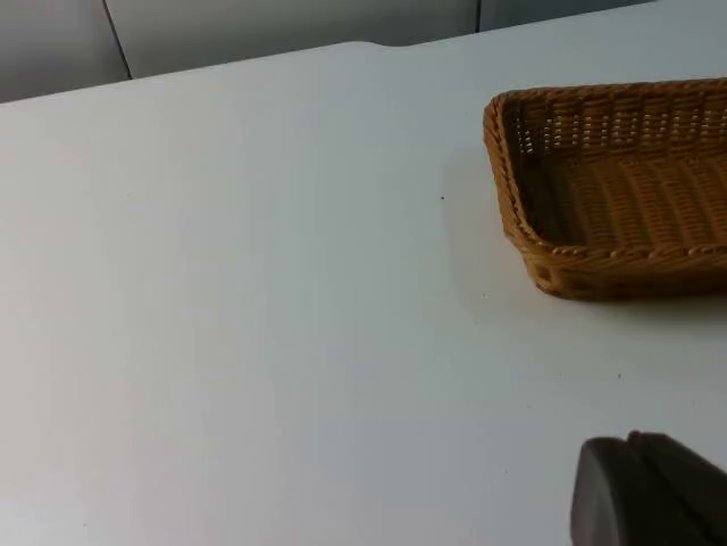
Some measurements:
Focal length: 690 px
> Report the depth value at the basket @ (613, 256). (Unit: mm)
458 mm
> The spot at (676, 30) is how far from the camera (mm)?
736 mm
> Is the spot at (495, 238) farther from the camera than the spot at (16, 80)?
no
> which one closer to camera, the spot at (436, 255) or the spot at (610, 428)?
the spot at (610, 428)
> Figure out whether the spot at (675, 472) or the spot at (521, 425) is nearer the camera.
the spot at (675, 472)
